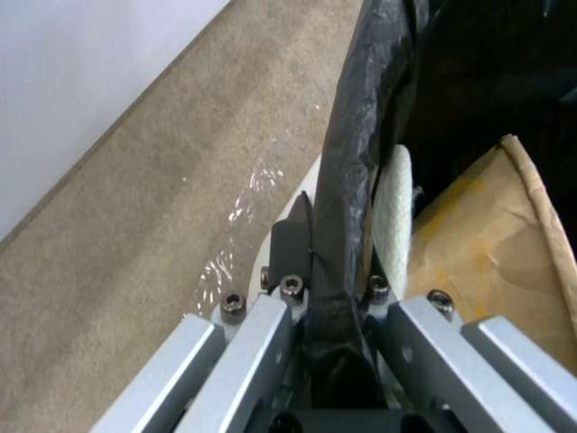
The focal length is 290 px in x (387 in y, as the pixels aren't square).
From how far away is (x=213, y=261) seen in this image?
0.42 m

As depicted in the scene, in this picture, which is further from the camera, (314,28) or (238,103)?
(314,28)

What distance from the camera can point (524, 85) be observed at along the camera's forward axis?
16.4 cm

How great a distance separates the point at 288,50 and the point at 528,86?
49.2cm

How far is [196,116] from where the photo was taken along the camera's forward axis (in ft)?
1.63

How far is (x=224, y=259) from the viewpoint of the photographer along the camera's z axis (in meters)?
0.43

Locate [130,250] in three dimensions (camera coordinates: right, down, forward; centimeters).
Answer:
(-21.9, 3.5, 40.6)

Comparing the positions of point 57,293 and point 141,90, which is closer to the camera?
point 57,293

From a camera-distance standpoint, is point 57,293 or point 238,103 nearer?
point 57,293

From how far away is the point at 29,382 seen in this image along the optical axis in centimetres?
33.5

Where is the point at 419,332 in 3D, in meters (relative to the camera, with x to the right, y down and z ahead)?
(0.035, 0.023, 0.078)

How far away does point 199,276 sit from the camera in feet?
1.35

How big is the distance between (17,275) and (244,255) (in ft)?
0.94

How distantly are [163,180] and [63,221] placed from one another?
0.444ft

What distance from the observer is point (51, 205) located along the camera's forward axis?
1.321 ft

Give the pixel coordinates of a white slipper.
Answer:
(393, 211)

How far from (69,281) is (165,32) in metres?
0.30

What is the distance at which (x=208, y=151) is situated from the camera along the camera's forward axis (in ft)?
1.58
